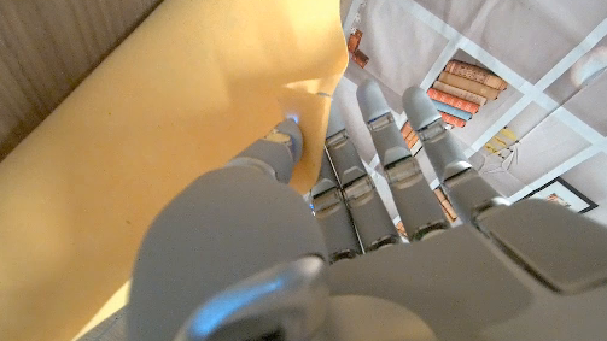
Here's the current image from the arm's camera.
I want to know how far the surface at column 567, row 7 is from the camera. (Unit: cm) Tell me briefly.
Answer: In this image, the depth of the surface at column 567, row 7 is roughly 35.3 cm.
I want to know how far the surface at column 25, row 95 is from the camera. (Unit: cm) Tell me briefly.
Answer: In this image, the depth of the surface at column 25, row 95 is roughly 17.0 cm.
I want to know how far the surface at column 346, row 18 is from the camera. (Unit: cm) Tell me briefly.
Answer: In this image, the depth of the surface at column 346, row 18 is roughly 54.6 cm.
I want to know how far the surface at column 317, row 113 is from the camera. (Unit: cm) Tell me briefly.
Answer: In this image, the depth of the surface at column 317, row 113 is roughly 13.2 cm.
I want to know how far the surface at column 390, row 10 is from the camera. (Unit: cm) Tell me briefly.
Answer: In this image, the depth of the surface at column 390, row 10 is roughly 49.3 cm.
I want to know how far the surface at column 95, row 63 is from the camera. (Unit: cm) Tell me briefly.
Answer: In this image, the depth of the surface at column 95, row 63 is roughly 18.9 cm.
